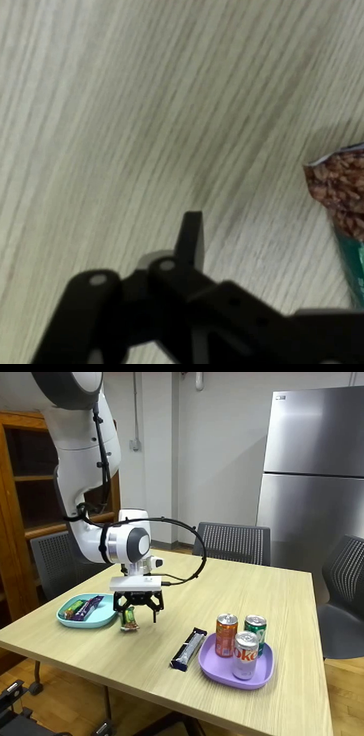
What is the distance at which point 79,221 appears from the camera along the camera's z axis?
0.625 feet

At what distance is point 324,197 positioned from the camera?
160mm

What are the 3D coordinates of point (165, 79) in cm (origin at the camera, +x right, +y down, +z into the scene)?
(-0.6, -4.3, 16.7)

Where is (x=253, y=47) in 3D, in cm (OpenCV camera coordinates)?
(2.9, -5.5, 15.8)

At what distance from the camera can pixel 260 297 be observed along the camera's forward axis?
7.44 inches

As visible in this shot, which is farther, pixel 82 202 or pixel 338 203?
pixel 82 202

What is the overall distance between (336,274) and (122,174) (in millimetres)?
111

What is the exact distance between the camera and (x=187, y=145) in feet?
0.57

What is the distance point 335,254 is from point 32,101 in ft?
0.50

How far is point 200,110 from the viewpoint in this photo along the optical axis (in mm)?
168

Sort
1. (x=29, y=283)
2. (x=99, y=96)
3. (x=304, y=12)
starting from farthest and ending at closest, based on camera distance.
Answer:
(x=29, y=283)
(x=99, y=96)
(x=304, y=12)

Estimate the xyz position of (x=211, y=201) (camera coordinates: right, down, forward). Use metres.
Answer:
(0.014, 0.009, 0.179)

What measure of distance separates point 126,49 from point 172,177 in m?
0.06

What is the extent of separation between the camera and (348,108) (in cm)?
15.9

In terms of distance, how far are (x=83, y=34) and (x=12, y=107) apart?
45 millimetres

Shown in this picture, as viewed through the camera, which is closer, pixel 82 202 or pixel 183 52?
pixel 183 52

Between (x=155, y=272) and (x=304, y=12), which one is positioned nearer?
(x=155, y=272)

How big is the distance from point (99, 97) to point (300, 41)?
0.09 meters

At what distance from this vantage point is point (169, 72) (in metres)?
0.17

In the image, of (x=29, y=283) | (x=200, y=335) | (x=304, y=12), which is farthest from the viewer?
(x=29, y=283)

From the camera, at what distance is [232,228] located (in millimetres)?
181

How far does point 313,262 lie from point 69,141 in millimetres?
125

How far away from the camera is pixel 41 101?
177 millimetres
